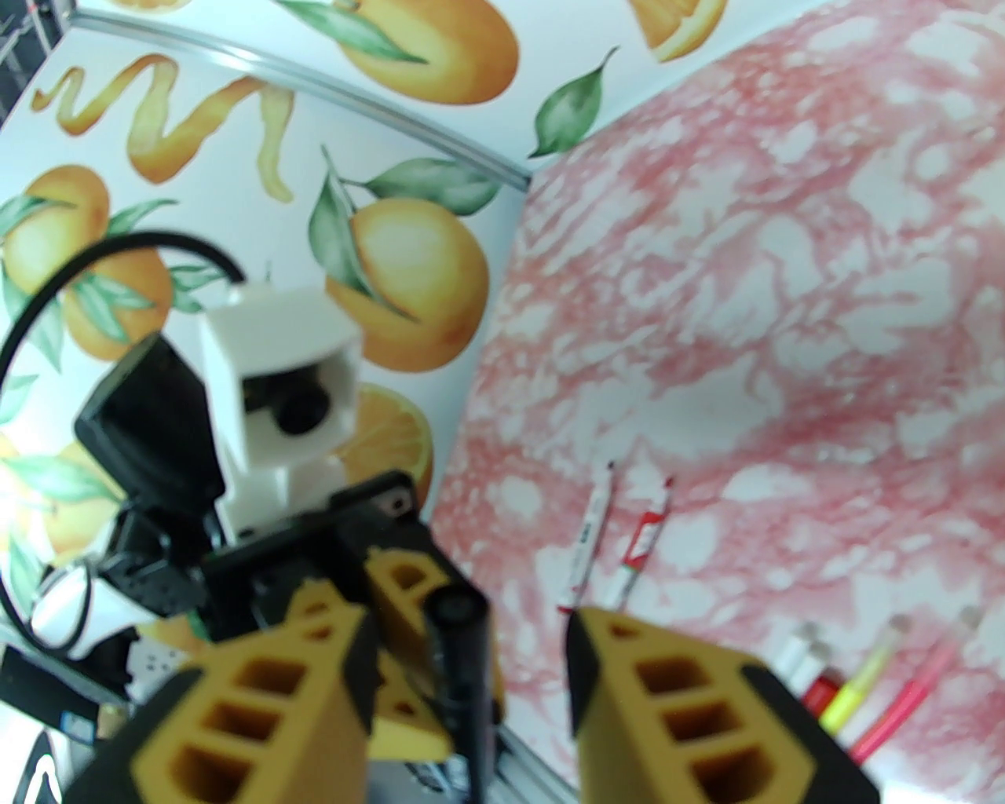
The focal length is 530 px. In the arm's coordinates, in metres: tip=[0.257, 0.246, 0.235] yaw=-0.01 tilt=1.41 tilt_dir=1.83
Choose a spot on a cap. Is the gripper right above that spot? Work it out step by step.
Cap: at (460, 621)
Going straight down, the gripper lands at: (871, 637)
Offset right in the image ≈ -0.005 m
Offset up in the image ≈ 0.004 m
Image right, in the arm's axes = (cos(yaw), sin(yaw)) = (cos(-0.01), sin(-0.01)) = (1.000, -0.010)
Image up, in the arm's axes = (-sin(yaw), cos(yaw)) = (0.010, 1.000)
Move = offset right × image right + offset up × image up = -0.005 × (1.000, -0.010) + 0.004 × (0.010, 1.000) = (-0.005, 0.004) m
New position = tip + move = (0.257, 0.246) + (-0.005, 0.004) = (0.252, 0.250) m
Length of the move = √((-0.005)² + 0.004²) = 0.006 m
Lined up (within 0.02 m)? 0.006 < 0.02, so yes
